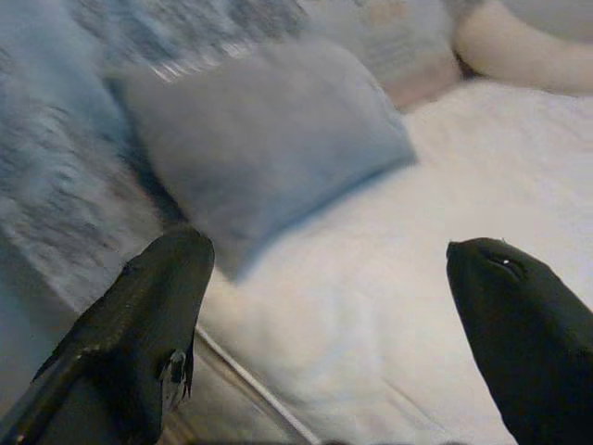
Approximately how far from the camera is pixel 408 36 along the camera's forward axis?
90.9cm

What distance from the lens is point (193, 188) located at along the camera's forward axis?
42.0cm

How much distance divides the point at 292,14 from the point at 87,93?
375mm

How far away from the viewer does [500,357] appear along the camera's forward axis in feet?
0.258

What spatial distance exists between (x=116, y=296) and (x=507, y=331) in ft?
0.248

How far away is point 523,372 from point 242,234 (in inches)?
15.05

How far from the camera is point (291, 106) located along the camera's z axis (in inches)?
18.99

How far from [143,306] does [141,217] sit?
17.18 inches

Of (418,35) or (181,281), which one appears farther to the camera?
(418,35)

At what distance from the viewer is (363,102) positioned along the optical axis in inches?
22.22

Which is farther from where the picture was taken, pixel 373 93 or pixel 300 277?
pixel 373 93

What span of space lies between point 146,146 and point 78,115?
0.094 meters

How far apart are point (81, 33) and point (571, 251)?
0.625 meters

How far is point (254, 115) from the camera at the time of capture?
1.483 feet

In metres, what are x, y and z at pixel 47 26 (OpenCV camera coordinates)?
(-0.276, -0.214, 0.412)

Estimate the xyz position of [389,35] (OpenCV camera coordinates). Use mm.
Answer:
(205, -426, 861)

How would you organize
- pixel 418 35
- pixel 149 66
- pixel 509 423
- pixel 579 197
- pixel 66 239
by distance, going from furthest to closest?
pixel 418 35 → pixel 579 197 → pixel 149 66 → pixel 66 239 → pixel 509 423

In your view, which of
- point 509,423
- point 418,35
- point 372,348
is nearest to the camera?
point 509,423

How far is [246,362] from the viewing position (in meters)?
0.399

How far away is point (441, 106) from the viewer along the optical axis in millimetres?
942

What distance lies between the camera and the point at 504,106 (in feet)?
3.010

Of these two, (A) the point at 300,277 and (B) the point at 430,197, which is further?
(B) the point at 430,197

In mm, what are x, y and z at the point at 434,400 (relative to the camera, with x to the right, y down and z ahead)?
(111, 149, 313)
